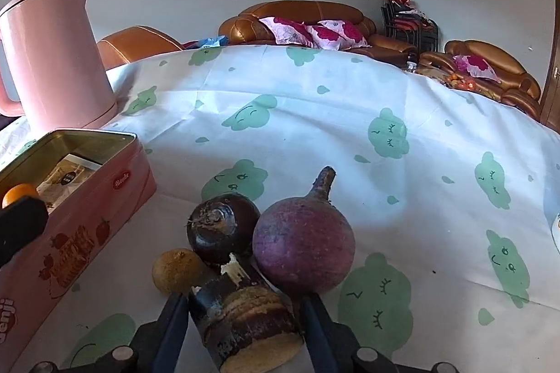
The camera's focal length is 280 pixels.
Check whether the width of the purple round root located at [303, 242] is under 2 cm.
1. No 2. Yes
1
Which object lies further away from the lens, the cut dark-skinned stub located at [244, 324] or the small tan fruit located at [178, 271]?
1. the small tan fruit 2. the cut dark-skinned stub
1
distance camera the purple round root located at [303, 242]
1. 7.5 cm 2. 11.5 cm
2
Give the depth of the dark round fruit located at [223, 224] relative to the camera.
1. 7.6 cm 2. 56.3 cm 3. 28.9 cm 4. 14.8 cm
4
